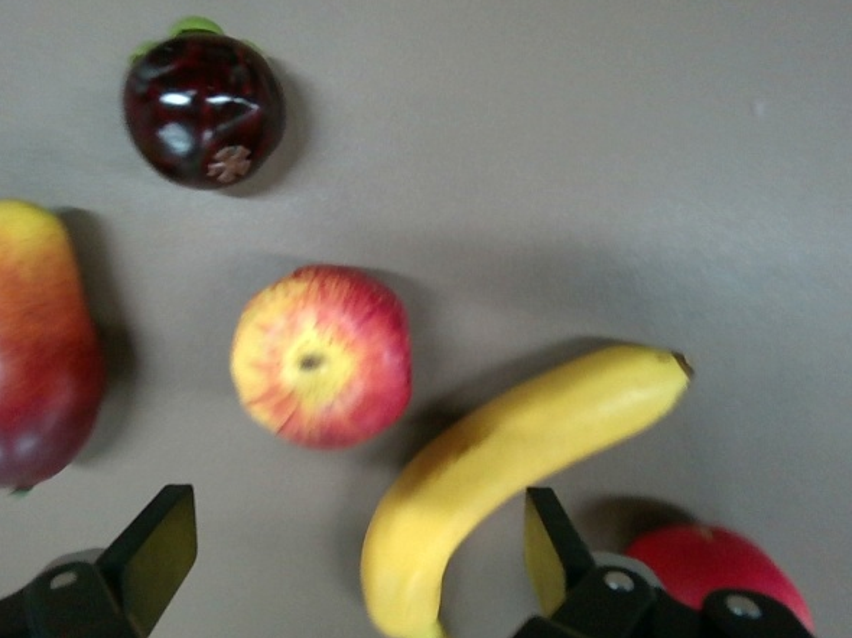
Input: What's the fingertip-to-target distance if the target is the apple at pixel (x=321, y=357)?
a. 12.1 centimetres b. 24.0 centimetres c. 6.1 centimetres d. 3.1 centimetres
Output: c.
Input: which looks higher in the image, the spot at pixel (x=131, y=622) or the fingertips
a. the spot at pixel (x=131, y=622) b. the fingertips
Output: b.
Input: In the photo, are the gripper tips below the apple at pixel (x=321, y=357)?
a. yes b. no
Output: a.
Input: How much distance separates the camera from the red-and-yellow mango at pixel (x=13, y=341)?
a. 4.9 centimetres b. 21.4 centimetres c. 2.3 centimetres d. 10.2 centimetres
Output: b.
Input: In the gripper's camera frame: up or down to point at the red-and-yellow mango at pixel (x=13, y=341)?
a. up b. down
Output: a.
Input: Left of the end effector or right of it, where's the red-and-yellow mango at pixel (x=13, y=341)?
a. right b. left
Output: b.
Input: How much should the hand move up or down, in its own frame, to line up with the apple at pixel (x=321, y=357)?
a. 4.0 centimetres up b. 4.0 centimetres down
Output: a.
